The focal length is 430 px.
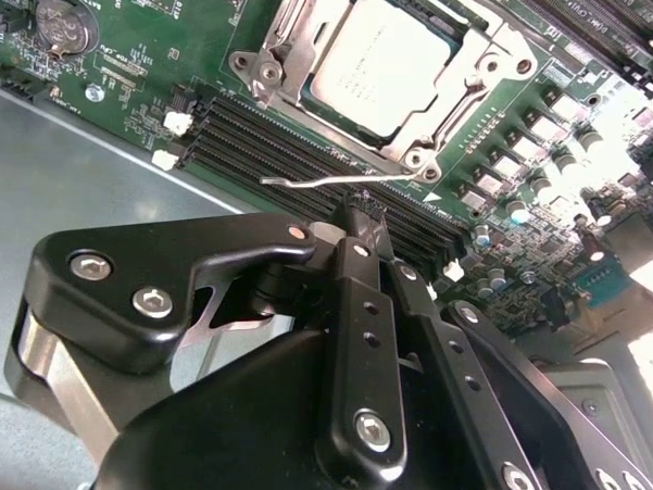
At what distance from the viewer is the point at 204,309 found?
0.317 feet

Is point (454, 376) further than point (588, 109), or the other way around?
point (588, 109)

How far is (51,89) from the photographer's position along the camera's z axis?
0.622 feet

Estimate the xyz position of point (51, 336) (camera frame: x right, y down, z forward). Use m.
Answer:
(-0.046, 0.015, 0.071)

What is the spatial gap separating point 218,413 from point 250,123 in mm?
147

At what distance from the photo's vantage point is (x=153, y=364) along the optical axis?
7.1 cm

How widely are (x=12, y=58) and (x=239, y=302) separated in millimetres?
165

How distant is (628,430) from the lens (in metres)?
0.175

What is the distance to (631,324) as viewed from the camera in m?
0.202

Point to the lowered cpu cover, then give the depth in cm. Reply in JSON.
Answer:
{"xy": [473, 75], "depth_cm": 16.4}

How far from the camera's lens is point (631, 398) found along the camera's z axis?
187mm

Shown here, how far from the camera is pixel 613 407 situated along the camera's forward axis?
183mm

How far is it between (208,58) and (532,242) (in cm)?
17.3

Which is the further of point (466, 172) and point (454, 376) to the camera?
point (466, 172)

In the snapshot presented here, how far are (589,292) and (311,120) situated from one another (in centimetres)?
16.8

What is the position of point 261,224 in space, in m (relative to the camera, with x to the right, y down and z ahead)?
(-0.017, -0.005, 0.110)

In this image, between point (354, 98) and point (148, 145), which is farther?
point (148, 145)

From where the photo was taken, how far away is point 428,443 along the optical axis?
0.074 m

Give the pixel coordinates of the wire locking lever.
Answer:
(310, 183)
